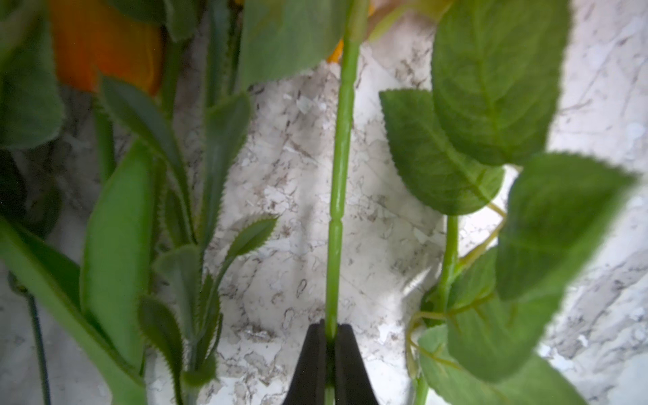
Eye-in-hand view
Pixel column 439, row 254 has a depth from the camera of 4.0 in.
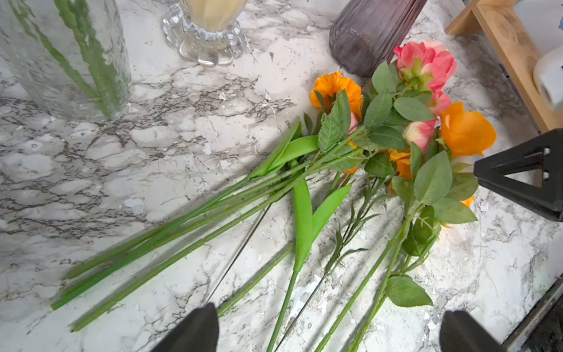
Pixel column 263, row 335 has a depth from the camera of 11.4 in.
